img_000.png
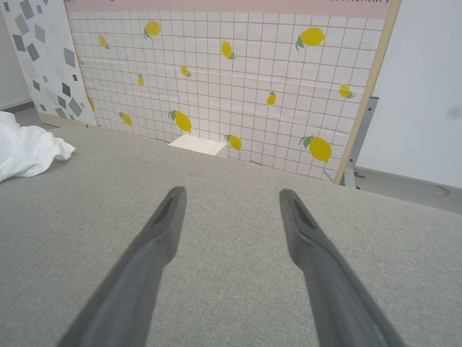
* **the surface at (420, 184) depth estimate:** 98.2 centimetres
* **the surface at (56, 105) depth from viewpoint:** 133.5 centimetres
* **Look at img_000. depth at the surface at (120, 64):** 103.5 centimetres
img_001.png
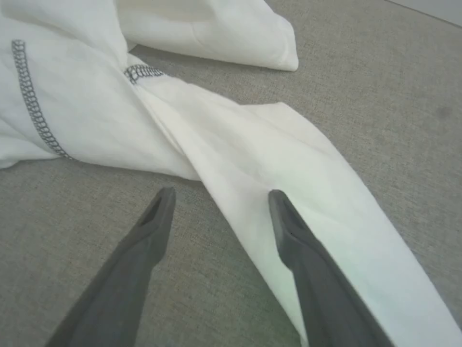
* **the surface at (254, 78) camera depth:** 17.1 centimetres
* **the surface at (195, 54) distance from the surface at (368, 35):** 15.0 centimetres
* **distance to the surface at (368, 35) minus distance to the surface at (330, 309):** 14.4 centimetres
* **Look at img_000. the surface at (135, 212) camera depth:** 31.7 centimetres
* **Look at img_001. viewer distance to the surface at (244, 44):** 16.1 centimetres
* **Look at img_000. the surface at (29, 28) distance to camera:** 112.4 centimetres
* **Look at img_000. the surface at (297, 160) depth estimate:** 93.3 centimetres
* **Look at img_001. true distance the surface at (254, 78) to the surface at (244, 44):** 2.3 centimetres
